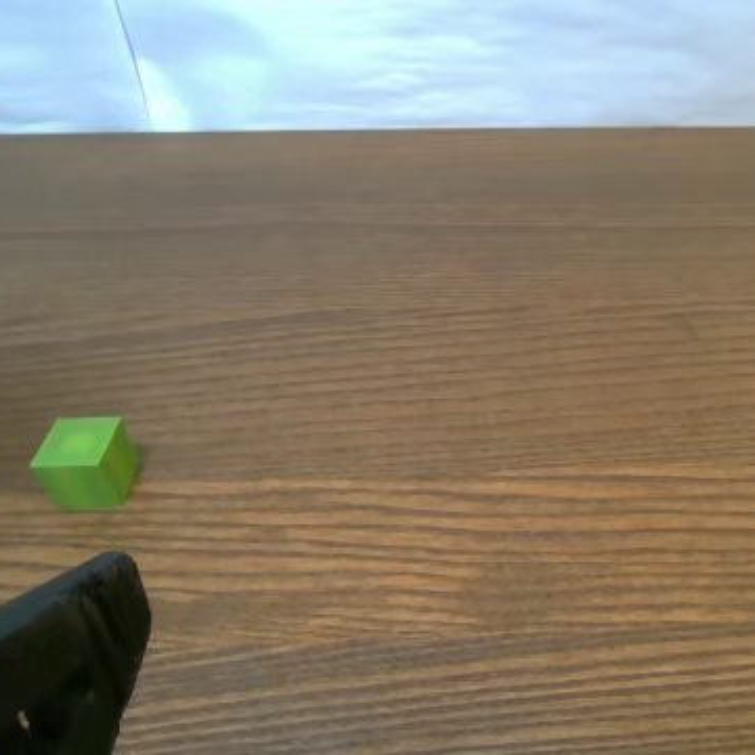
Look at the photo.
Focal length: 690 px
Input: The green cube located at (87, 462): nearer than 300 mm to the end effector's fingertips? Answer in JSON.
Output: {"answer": true}
